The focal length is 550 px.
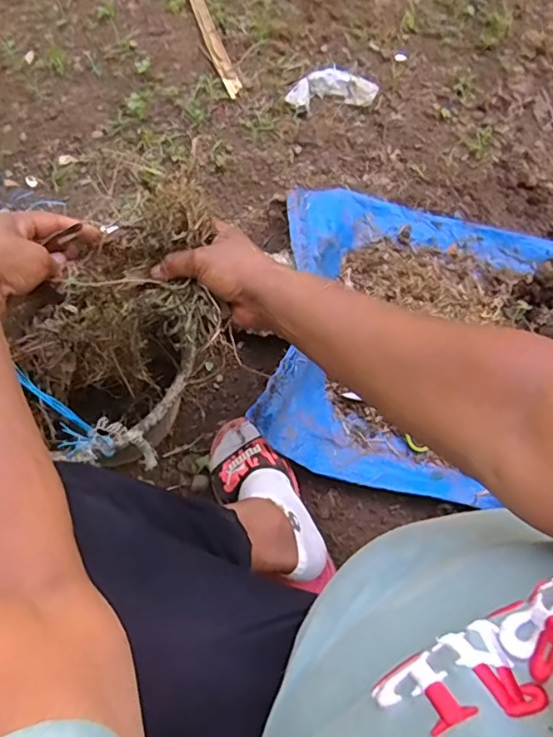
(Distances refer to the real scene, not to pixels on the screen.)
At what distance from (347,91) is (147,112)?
37.9 cm

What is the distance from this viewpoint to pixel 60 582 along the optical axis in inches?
9.76

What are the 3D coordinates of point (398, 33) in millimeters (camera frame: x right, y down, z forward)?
(256, -704, 1146)

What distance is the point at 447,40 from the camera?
3.812 ft

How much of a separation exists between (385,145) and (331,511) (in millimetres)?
672

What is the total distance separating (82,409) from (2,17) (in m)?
0.995

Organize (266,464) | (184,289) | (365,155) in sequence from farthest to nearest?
(365,155) → (266,464) → (184,289)

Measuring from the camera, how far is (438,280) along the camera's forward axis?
85.1 cm

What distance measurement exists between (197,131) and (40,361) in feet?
1.816

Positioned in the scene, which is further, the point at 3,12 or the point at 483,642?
the point at 3,12

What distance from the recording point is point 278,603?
0.389m

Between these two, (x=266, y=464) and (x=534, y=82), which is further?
(x=534, y=82)

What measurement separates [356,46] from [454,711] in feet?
4.032

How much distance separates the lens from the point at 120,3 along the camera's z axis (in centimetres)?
117.4

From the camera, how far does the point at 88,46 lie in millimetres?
1102

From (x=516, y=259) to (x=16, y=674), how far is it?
0.907 meters

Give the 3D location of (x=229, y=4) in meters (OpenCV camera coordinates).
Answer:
(-0.101, -0.780, 1.167)

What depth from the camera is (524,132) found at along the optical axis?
3.364 feet

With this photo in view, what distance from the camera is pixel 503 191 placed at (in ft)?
3.154

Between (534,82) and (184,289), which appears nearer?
(184,289)

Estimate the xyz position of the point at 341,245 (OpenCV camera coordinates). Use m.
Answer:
(0.106, -0.198, 0.881)

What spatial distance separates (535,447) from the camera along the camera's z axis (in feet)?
0.907

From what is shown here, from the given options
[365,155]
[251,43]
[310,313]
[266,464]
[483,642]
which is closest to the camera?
[483,642]
